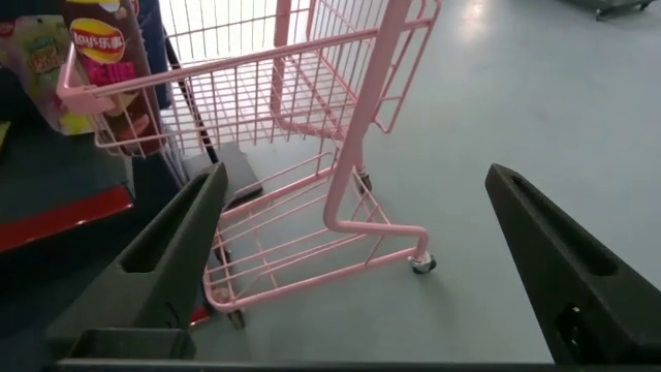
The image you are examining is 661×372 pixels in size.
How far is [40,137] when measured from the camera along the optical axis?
2.151ft

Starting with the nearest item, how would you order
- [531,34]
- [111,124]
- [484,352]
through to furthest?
[111,124] → [484,352] → [531,34]

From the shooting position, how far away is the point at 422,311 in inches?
36.93

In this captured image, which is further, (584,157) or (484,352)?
(584,157)

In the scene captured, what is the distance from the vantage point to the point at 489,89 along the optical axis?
5.270 ft

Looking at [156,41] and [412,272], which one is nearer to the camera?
[156,41]

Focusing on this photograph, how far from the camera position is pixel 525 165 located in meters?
1.299

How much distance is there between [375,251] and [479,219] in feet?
1.316

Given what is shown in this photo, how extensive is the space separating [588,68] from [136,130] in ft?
6.993

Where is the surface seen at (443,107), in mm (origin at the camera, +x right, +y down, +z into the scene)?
(507, -349, 1500)

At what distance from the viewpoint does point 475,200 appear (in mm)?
1185

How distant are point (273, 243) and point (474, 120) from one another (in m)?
0.998

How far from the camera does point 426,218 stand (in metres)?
1.138

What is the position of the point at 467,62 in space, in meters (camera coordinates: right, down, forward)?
(0.719, -0.646, 1.760)

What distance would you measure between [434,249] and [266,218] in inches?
21.40

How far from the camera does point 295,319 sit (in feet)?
3.030

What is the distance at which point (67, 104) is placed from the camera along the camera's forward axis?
1.234 ft

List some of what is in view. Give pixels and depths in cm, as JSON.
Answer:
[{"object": "maroon can", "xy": [108, 71], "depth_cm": 38.1}, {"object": "cart", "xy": [351, 134], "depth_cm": 51.7}]
